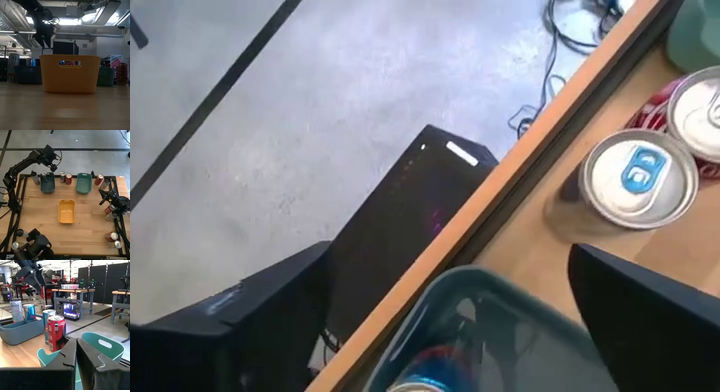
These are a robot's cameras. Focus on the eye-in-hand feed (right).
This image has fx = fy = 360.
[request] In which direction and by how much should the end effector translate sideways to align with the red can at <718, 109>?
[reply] Best guess: 153 mm to the right.
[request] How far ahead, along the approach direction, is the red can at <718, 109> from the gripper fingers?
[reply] It's 94 mm.
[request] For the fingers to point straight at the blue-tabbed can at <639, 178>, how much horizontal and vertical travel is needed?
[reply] 106 mm to the right and 5 mm up, roughly.
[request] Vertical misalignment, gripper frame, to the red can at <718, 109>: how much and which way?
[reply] Go 37 mm up.
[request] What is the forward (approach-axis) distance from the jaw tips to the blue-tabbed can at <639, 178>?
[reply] 75 mm along the approach axis.
